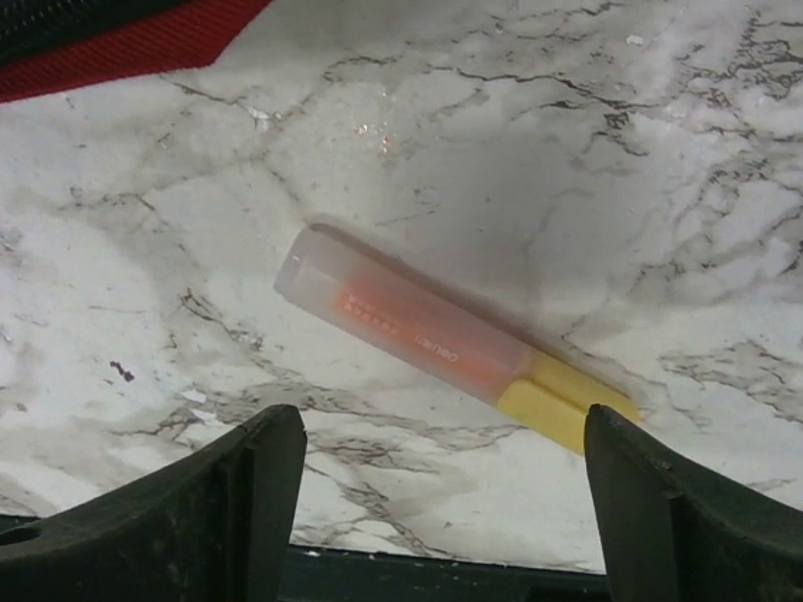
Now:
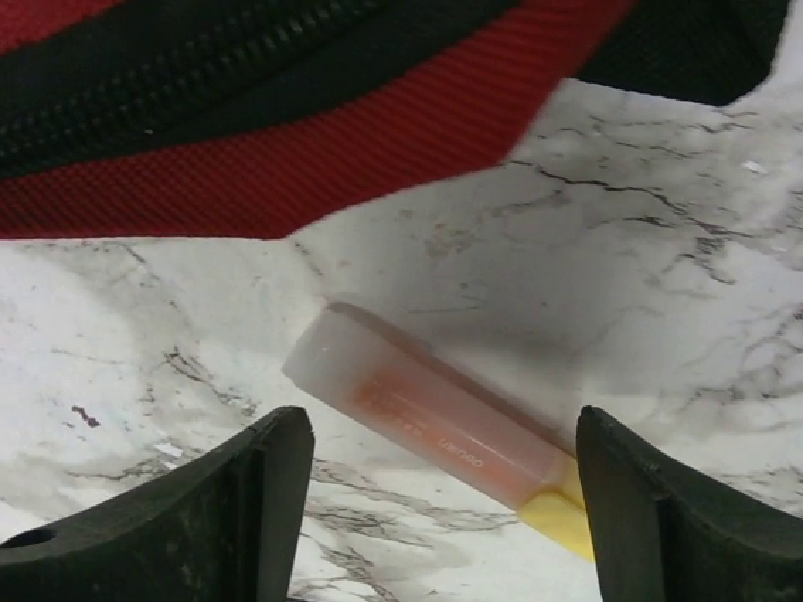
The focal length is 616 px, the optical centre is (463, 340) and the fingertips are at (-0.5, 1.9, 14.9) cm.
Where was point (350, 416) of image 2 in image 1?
[336, 324]
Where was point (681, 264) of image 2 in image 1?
[597, 142]
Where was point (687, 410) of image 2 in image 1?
[637, 290]
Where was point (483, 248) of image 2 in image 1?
[427, 153]
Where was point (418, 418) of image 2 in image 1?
[393, 317]
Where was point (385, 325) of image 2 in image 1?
[358, 239]
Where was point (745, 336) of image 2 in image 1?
[671, 206]
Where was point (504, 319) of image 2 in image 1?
[457, 219]
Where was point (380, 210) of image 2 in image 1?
[336, 130]
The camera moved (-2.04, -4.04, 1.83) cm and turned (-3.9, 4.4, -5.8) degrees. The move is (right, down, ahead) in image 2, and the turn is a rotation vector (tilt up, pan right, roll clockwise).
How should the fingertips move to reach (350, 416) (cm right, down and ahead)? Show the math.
Match in image 1: (336, 324)
Lens distortion: small
With the camera's turn undone = (336, 324) rotated by (3.9, -4.4, 5.8) degrees = (290, 266)
Shift in y = 266 - 416 = -150 px
Pixels from centre = 266 - 340 = -74 px
Depth = (focal length * move down - pixels from centre * move ahead) / shift = (616 * (-4.04) - (-74) * 1.83) / (-150) = (-2488.64 - (-135.42)) / (-150) = -2353.22 / (-150) = 15.7 cm
Right of the camera = (x - centre x) * depth / focal length = (350 - 463) * 15.7 / 616 = -2.9 cm
Down from the camera = (y - centre y) * depth / focal length = (416 - 340) * 15.7 / 616 = 1.9 cm
Offset = (right, down, depth) - fingertips = (-2.9, 1.9, 15.7) - (-0.5, 1.9, 14.9) = (-2.4, 0.0, 0.8) cm
Would the fingertips close on that exact spot? maybe
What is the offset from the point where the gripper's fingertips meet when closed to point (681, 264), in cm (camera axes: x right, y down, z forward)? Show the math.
Match in image 1: (597, 142)
Lens distortion: small
With the camera's turn undone = (597, 142) rotated by (3.9, -4.4, 5.8) degrees = (572, 111)
Shift in y = 111 - 264 = -153 px
Pixels from centre = 111 - 340 = -229 px
Depth = (focal length * move down - pixels from centre * move ahead) / shift = (616 * (-4.04) - (-229) * 1.83) / (-153) = (-2488.64 - (-419.07)) / (-153) = -2069.57 / (-153) = 13.5 cm
Right of the camera = (x - centre x) * depth / focal length = (681 - 463) * 13.5 / 616 = 4.8 cm
Down from the camera = (y - centre y) * depth / focal length = (264 - 340) * 13.5 / 616 = -1.7 cm
Offset = (right, down, depth) - fingertips = (4.8, -1.7, 13.5) - (-0.5, 1.9, 14.9) = (5.3, -3.6, -1.4) cm
Would the fingertips close on that exact spot? no
